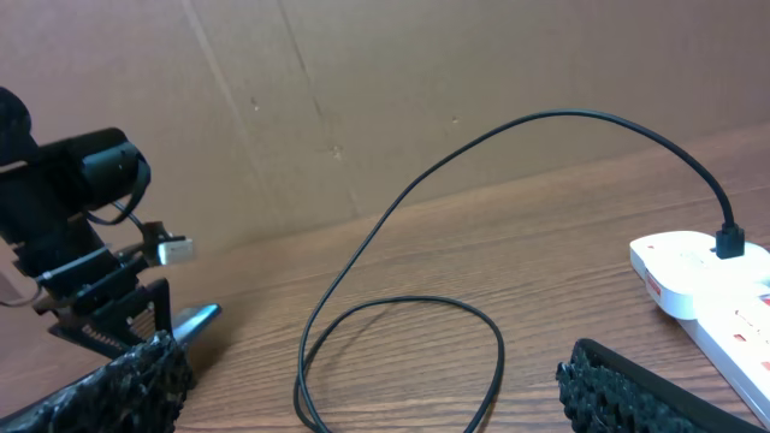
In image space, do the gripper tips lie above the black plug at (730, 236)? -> No.
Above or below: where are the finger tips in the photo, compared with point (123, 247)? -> The finger tips appear below point (123, 247) in the photo.
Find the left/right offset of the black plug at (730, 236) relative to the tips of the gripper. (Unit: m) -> 0.242 metres to the right, roughly.
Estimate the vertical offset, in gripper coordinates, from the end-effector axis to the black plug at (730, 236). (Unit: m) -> Move the gripper 0.054 metres down.
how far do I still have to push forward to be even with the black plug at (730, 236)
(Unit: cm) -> It's 16.8 centimetres.
